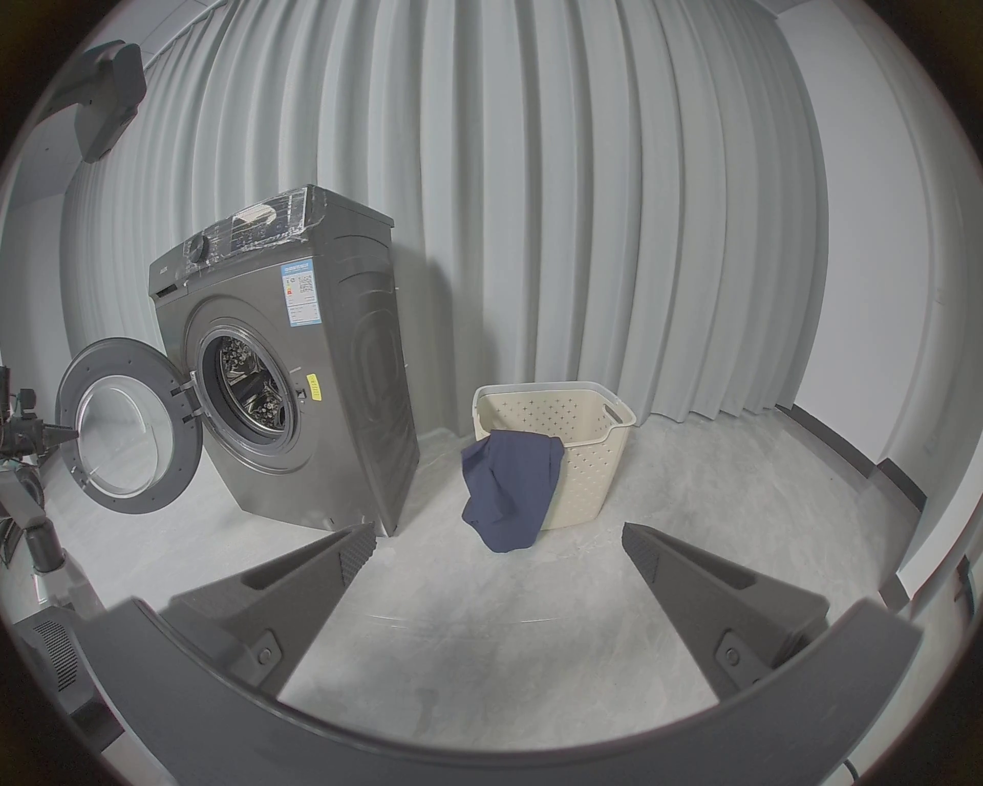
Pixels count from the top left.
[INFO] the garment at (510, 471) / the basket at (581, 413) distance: 15 in
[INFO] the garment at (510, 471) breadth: 7 in
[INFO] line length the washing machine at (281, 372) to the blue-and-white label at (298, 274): 8 in
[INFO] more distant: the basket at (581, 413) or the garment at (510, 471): the basket
